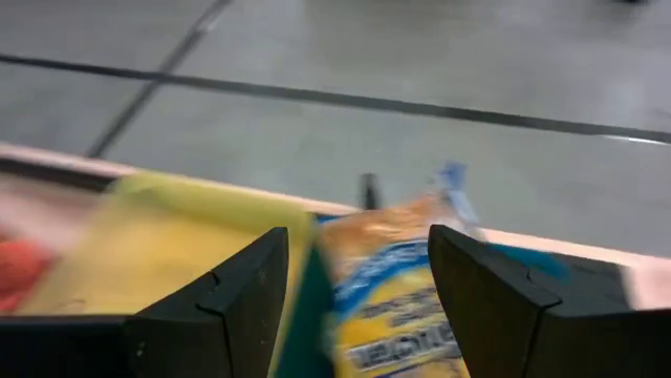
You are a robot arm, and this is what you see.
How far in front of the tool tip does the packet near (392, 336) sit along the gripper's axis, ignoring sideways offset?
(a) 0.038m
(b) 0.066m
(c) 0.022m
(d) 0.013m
b

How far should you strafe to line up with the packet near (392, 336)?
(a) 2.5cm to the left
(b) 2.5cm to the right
b

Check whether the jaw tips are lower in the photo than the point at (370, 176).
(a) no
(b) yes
b

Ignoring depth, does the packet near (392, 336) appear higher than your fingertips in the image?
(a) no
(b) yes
a

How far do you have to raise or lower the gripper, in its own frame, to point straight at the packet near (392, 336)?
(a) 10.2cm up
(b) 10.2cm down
b

